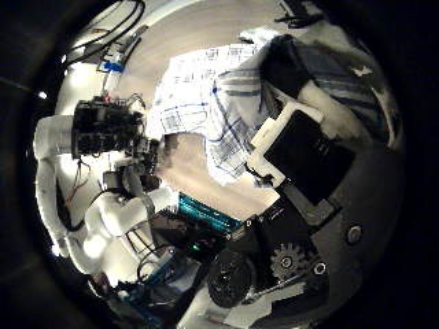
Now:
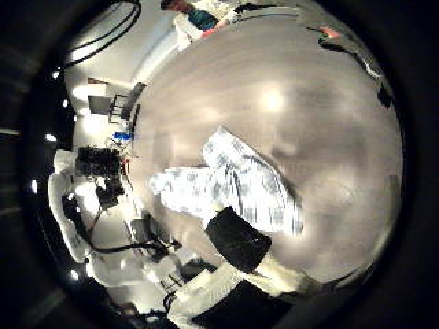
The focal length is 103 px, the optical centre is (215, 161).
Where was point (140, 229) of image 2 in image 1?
[112, 181]
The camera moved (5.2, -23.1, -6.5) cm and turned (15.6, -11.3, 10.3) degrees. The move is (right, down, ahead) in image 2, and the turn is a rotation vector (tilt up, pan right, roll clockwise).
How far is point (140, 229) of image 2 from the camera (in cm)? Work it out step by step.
Match in image 1: (112, 181)
Lens distortion: too large to triangulate
Depth: about 121.1 cm
